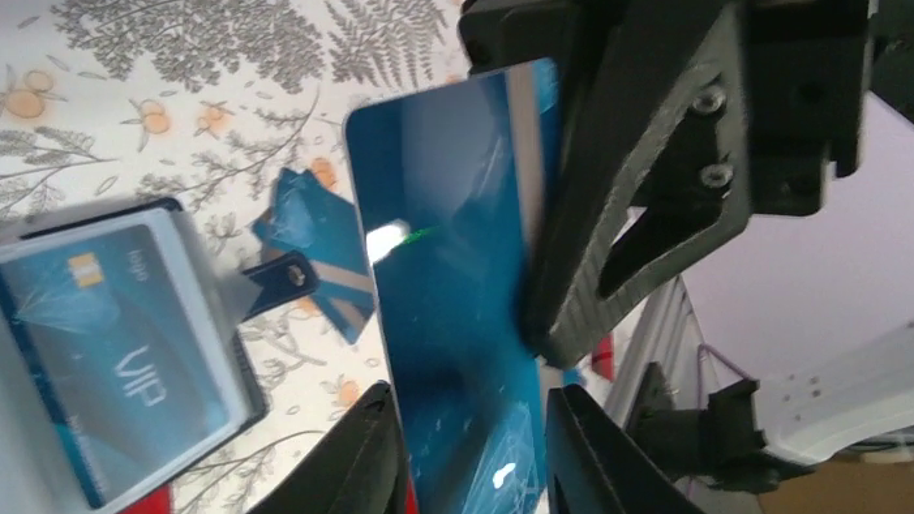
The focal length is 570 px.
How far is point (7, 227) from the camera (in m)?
0.19
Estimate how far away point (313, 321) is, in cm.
28.9
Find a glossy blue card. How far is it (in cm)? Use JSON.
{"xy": [453, 146], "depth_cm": 8.7}
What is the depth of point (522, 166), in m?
0.10
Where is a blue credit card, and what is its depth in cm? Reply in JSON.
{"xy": [88, 294], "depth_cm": 19.4}
